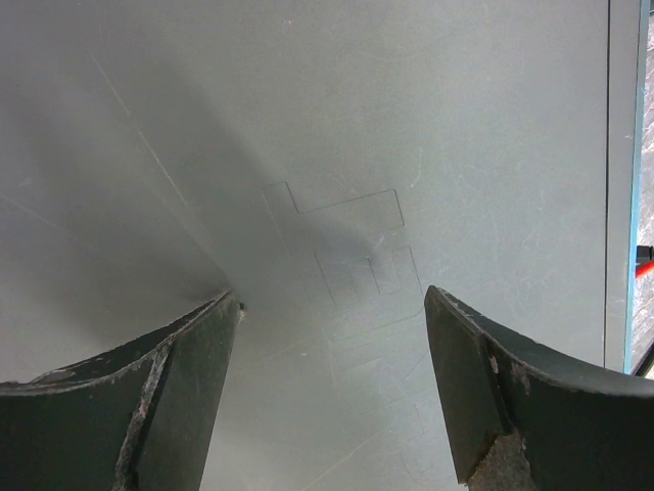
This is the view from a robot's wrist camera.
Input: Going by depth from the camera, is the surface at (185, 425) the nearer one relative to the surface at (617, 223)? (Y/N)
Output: Y
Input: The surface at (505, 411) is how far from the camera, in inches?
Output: 3.2
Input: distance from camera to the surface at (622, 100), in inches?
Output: 6.8
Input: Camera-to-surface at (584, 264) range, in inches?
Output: 8.1
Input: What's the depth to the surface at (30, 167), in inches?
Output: 4.7
